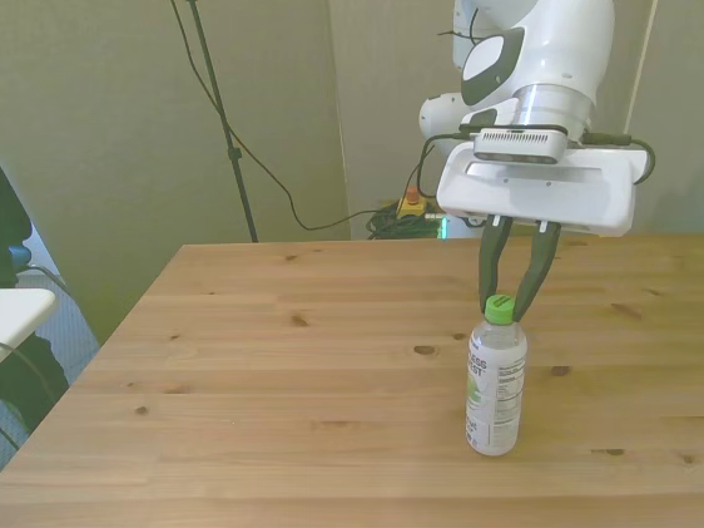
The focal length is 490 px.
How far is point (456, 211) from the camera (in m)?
0.55
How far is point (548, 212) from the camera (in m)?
0.47
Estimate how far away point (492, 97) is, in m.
0.55
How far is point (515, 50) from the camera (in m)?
0.51
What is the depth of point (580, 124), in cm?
47.2
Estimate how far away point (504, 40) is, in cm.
52.1
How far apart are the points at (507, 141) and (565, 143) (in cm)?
6.0
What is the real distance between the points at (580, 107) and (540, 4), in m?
0.13
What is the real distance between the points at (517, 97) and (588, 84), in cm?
6.7
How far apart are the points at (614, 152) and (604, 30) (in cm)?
13.0
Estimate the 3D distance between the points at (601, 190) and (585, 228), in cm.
4.4
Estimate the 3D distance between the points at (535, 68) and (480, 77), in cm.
7.1
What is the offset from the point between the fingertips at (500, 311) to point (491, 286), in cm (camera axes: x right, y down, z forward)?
-0.8, -2.5, 0.6
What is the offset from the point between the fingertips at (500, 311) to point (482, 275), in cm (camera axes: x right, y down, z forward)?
-1.7, -3.7, 0.6
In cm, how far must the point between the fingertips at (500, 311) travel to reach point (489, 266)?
4.7
